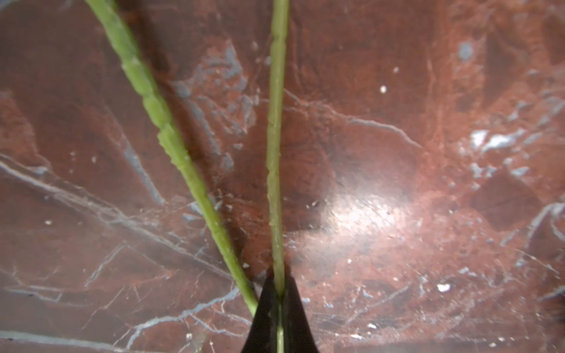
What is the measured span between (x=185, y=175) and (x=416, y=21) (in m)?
0.091

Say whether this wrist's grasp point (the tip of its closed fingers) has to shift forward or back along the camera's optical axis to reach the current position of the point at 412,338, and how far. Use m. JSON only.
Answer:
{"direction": "forward", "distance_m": 0.022}

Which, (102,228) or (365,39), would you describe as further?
(102,228)

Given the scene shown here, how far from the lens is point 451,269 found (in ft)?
0.320

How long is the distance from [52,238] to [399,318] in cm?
17.2

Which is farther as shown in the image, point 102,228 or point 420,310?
point 420,310

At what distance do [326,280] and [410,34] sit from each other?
9.8cm

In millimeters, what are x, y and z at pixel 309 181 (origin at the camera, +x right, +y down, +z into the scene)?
(11, 2, 78)

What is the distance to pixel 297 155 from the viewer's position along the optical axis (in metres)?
0.074

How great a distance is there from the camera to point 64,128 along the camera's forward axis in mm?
68

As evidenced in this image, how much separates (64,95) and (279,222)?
0.278 feet

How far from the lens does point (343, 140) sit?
0.073m

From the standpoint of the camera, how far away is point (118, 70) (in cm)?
6.2

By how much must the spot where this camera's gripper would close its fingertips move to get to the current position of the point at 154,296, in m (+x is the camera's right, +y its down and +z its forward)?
(-0.062, 0.005, 0.004)

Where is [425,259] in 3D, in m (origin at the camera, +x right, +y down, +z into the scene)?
(0.069, 0.037, 0.094)

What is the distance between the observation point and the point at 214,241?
0.087 meters

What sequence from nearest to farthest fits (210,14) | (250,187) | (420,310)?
(210,14) → (250,187) → (420,310)

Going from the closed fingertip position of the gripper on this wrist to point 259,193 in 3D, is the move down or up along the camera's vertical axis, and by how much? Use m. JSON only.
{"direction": "up", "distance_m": 0.044}

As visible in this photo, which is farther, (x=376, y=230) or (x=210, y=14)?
(x=376, y=230)

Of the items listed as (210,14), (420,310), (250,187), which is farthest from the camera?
(420,310)

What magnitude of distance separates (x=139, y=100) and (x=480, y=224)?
0.475 ft

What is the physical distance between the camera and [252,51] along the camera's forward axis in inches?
2.44

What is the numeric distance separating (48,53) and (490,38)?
13.8cm

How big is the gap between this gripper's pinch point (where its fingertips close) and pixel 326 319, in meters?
0.036

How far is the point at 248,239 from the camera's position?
87mm

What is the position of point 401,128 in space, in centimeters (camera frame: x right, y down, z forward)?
(4.4, -1.6, 7.2)

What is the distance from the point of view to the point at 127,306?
0.100m
